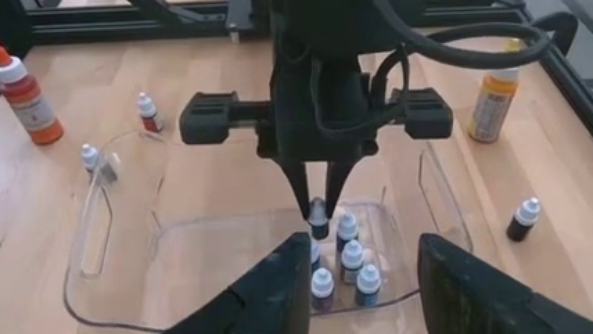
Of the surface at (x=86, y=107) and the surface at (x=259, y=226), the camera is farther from the surface at (x=86, y=107).
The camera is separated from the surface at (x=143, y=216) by 445 mm.
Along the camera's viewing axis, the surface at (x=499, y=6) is 687 mm out.
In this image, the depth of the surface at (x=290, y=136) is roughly 274 mm.
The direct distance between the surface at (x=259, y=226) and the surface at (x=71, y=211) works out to 189 mm.
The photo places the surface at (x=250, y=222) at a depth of 435 mm.
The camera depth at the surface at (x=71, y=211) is 453 mm.
